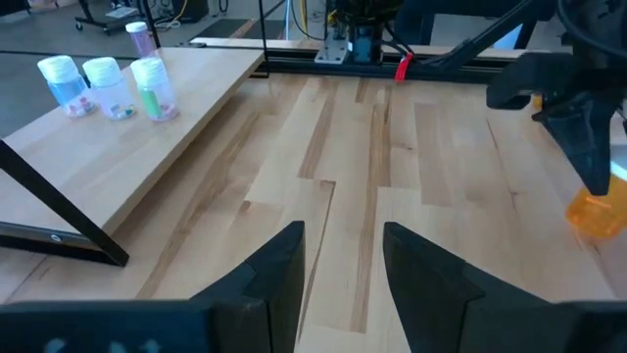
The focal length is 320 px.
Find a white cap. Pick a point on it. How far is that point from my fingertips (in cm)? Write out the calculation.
Where the fingertips would meet: at (345, 234), depth ≈ 11.0 cm
White cap: at (57, 67), depth ≈ 33.9 cm
Ahead = object depth - fingertip depth = 33.9 - 11.0 = 22.9 cm
Right of the fingertips ≈ -29.0 cm
Down from the fingertips ≈ -14.0 cm
Straight-line distance = √(ahead² + right² + down²) = √(22.9² + (-29.0)² + (-14.0)²) = 39.5 cm
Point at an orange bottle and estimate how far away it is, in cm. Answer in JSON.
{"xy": [595, 212], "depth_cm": 25.5}
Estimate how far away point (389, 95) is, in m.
0.484
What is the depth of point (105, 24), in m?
3.451
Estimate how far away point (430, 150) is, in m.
0.374
